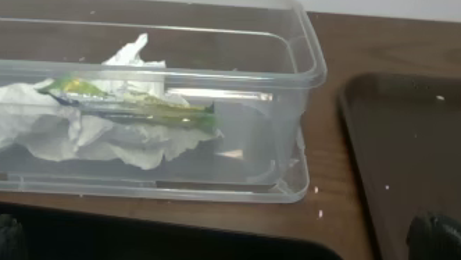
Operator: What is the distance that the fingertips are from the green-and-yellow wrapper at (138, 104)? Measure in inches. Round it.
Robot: 8in.
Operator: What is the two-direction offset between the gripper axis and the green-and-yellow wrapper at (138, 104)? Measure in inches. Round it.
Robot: Go 2in left and 3in down.
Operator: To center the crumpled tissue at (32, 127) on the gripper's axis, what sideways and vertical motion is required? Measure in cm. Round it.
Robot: Shift 12cm left and 9cm down.
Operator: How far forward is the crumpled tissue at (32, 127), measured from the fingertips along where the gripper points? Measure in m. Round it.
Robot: The crumpled tissue at (32, 127) is 0.18m ahead.
